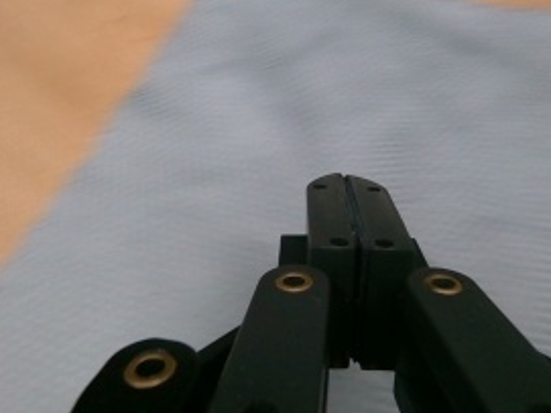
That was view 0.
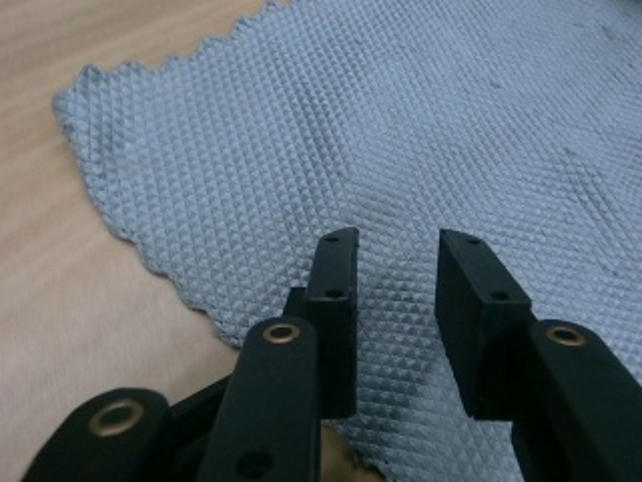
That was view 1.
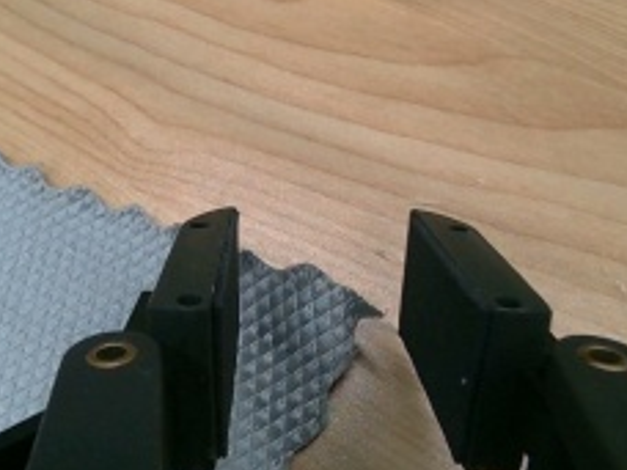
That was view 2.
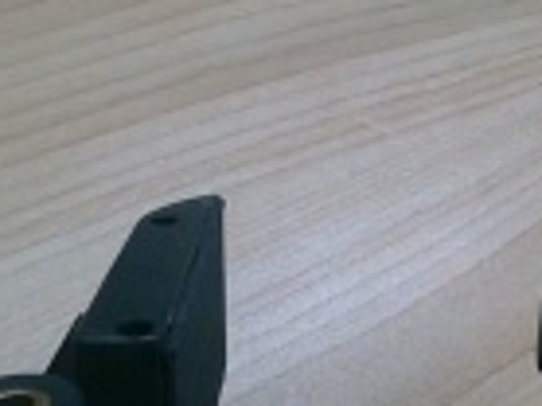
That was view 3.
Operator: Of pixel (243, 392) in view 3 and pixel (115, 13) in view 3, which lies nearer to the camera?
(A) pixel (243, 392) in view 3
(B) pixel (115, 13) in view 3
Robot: A
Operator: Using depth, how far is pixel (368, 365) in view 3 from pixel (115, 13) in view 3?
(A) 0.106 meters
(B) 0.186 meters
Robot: A
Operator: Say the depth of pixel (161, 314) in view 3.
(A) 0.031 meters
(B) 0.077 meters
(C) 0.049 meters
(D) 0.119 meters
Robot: B
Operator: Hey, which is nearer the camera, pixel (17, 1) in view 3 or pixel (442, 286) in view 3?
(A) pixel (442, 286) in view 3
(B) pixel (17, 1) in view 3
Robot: A
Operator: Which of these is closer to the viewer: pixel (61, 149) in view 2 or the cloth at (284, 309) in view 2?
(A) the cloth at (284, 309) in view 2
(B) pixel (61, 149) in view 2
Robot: A
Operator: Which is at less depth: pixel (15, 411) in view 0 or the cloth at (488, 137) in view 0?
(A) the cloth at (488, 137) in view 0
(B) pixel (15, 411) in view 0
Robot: B
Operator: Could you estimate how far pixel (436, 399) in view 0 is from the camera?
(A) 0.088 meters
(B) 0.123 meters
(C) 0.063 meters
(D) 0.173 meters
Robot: C
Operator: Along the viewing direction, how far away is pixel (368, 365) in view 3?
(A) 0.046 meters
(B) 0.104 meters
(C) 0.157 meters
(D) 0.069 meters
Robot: C
